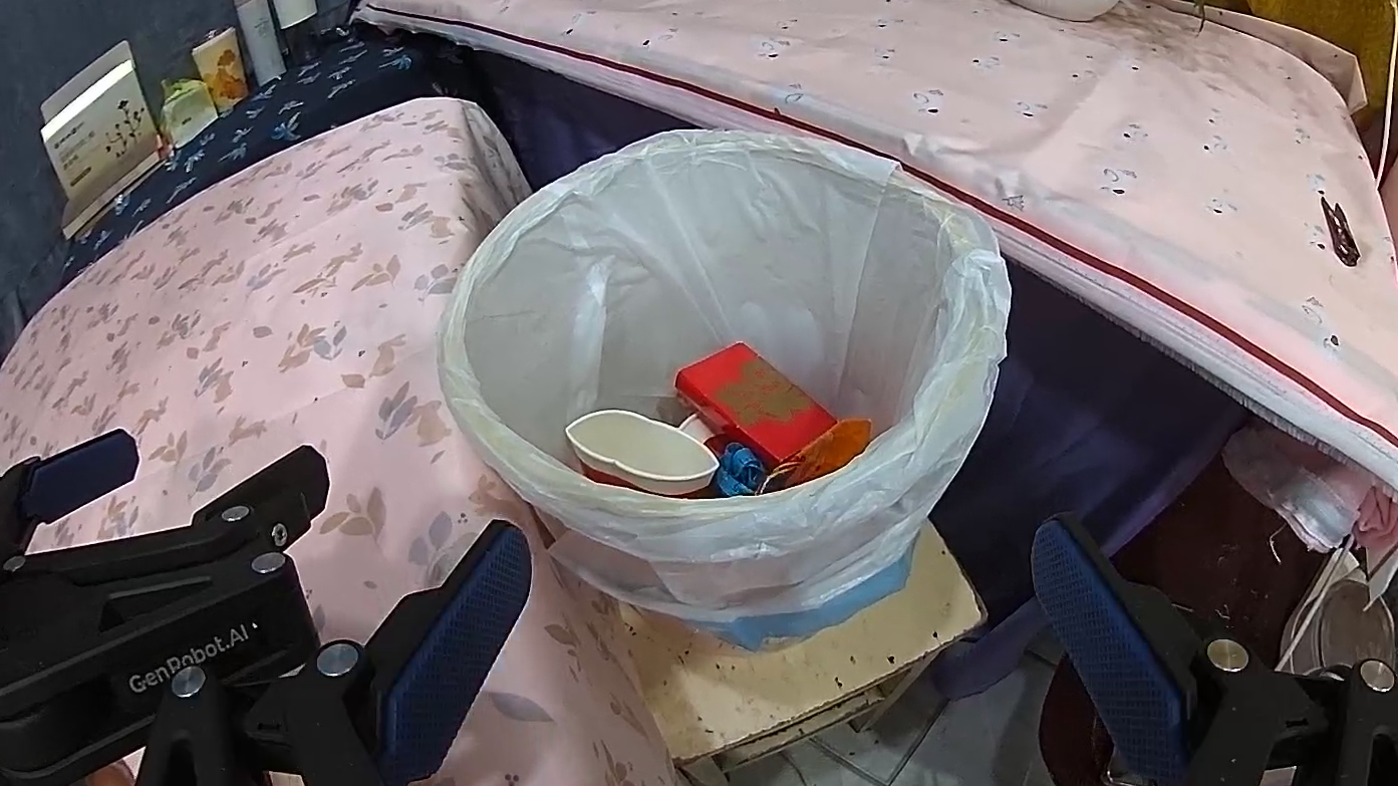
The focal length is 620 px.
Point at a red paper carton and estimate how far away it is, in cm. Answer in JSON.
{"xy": [742, 397], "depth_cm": 38.8}
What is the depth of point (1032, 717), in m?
0.768
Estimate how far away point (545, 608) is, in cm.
19.5
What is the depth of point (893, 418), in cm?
37.1
